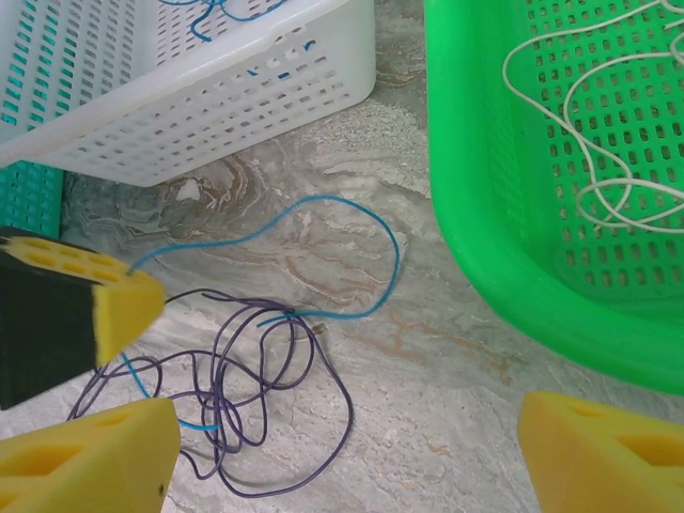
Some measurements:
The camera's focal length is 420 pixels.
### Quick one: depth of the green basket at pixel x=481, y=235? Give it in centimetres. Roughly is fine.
Roughly 12 centimetres

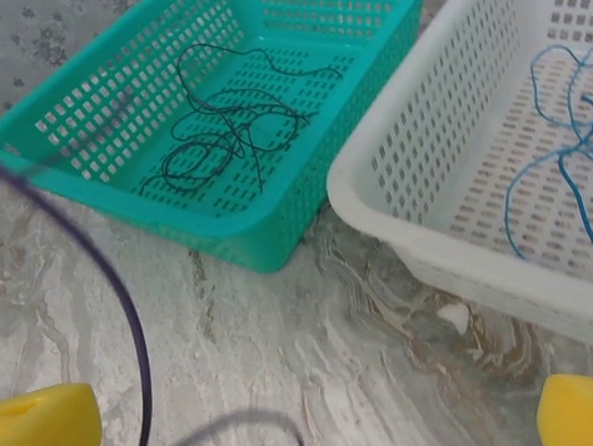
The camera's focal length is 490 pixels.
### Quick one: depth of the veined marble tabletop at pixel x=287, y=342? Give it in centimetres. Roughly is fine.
Roughly 33 centimetres

